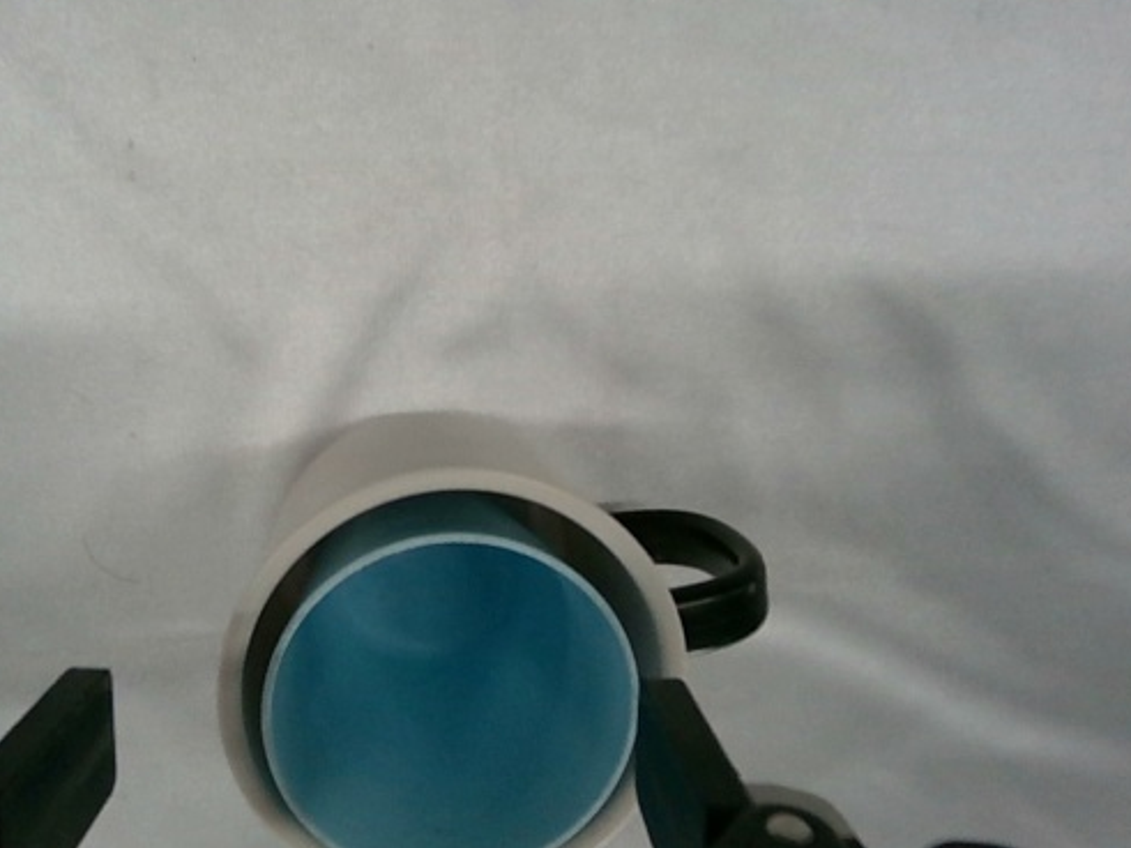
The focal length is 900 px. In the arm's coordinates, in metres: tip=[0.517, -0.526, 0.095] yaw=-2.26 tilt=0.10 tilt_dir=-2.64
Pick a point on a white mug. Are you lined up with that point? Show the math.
White mug: at (441, 457)
Where the gripper would land: (368, 568)
Error right in the picture ~ 0.019 m
Error up in the picture ~ 0.035 m
Picture right, in the arm's axes = (cos(yaw), sin(yaw)) = (cos(-2.26), sin(-2.26)) = (-0.636, -0.772)
Picture up, in the arm's axes = (-sin(yaw), cos(yaw)) = (0.772, -0.636)
Move = error right * picture right + error up * picture up = 0.019 * (-0.636, -0.772) + 0.035 * (0.772, -0.636) = (0.015, -0.037) m
Goal = tip + move = (0.517, -0.526) + (0.015, -0.037) = (0.532, -0.563) m
Length of the move = sqrt(0.015**2 + (-0.037)**2) = 0.040 m
Lined up (within 0.02 m)? 0.040 >= 0.02, so no
